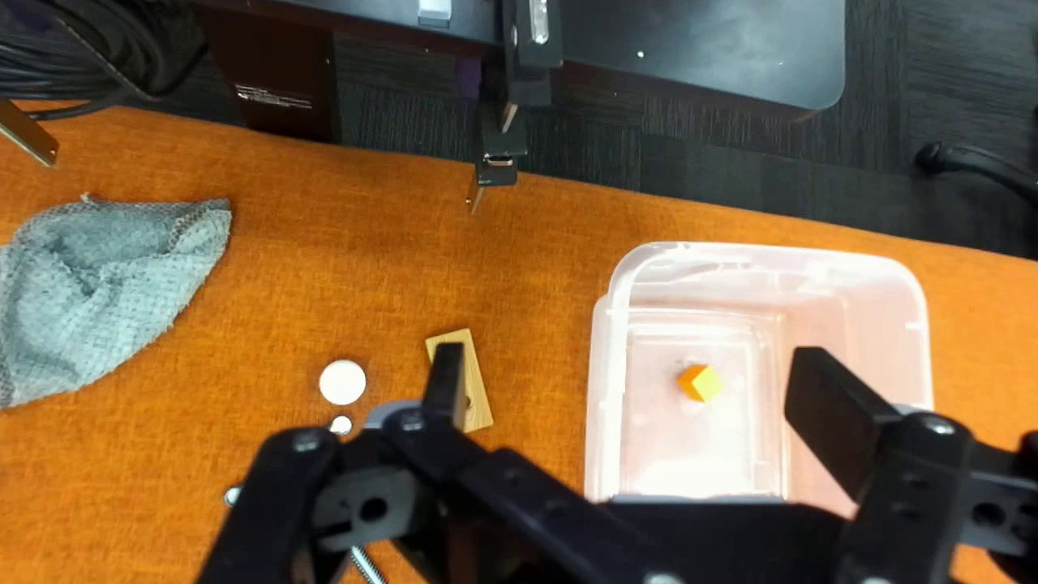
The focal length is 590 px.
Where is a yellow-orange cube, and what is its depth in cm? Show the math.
Pixel: (700, 382)
Endpoints: (686, 367), (713, 397)
Size in the image = √((713 − 686)² + (397 − 367)²) = 40 px
Actual size ≈ 3.6 cm
Depth = focal length × actual size / size in the image = 590 × 3.6 / 40 = 53.1 cm
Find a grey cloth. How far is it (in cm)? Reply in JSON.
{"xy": [105, 292], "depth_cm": 45.3}
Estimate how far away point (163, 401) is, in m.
0.47
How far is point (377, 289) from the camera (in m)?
0.52
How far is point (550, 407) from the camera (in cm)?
53.9
